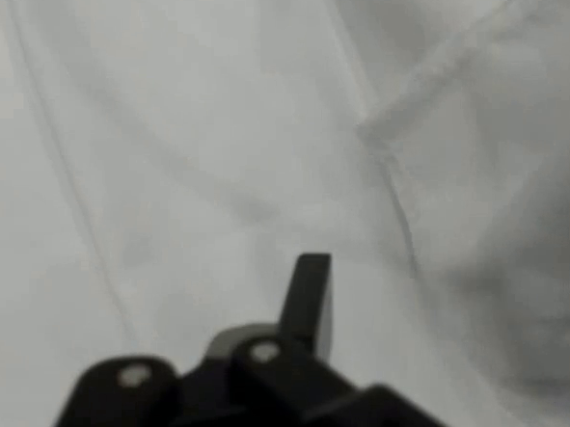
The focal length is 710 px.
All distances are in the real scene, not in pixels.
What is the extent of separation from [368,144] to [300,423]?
0.442 feet

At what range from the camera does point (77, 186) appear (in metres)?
0.251

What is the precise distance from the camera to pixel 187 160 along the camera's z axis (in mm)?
237

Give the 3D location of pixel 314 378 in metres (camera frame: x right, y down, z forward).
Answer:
(0.005, 0.025, 0.107)

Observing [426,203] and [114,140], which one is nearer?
[426,203]

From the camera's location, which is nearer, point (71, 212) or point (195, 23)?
point (195, 23)

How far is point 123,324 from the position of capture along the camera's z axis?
25.7cm

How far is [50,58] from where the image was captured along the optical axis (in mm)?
243

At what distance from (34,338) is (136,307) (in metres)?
0.042

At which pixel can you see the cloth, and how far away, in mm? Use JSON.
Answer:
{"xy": [71, 151], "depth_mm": 248}

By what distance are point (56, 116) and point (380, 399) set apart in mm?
185

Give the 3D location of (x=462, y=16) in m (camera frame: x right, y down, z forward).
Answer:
(0.049, -0.055, 0.192)

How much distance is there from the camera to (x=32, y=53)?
24.5cm

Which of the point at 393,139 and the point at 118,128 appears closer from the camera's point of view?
the point at 393,139

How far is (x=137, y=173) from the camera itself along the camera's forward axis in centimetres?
24.3

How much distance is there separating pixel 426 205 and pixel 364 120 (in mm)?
33

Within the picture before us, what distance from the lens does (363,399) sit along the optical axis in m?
0.094

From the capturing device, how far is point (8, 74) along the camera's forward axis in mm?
249
